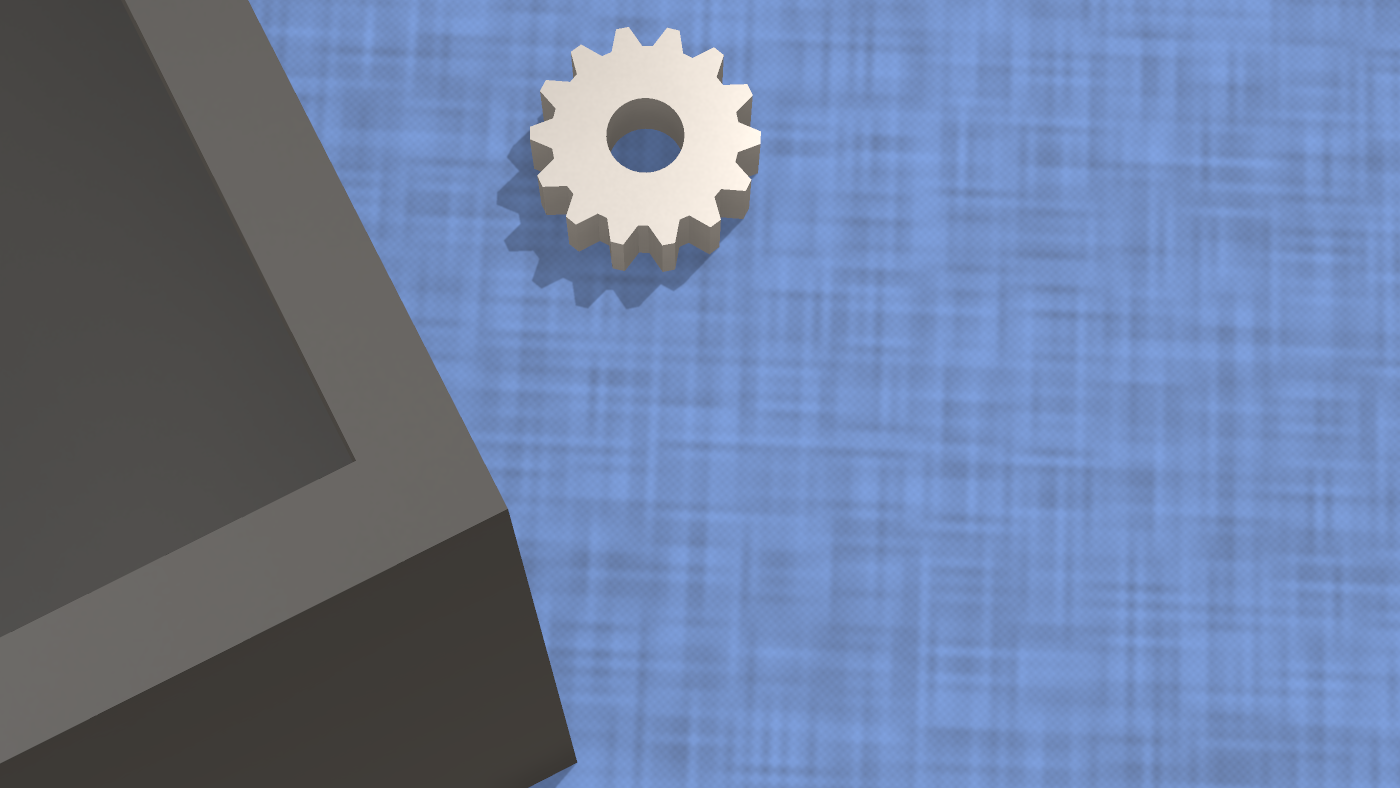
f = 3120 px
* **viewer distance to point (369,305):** 11.9 inches
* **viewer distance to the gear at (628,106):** 20.5 inches
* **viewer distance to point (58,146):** 20.9 inches
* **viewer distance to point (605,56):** 20.5 inches
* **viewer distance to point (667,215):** 20.3 inches
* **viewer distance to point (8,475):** 20.4 inches
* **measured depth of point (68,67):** 21.0 inches
